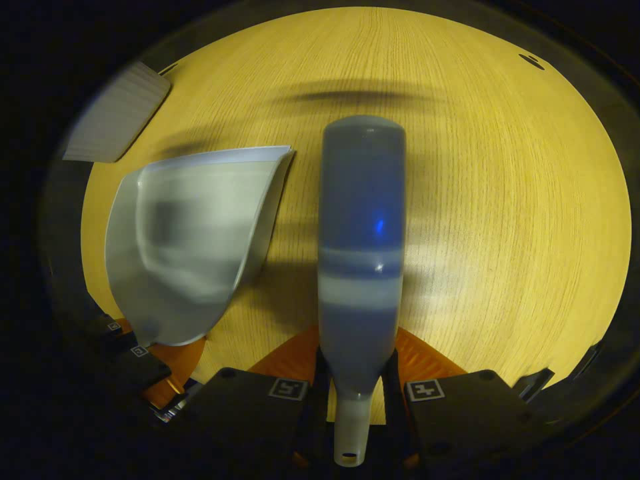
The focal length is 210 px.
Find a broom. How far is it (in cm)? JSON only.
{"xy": [361, 227], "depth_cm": 7.6}
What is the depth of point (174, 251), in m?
0.137
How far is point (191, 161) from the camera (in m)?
0.129
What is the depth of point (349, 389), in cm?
9.1
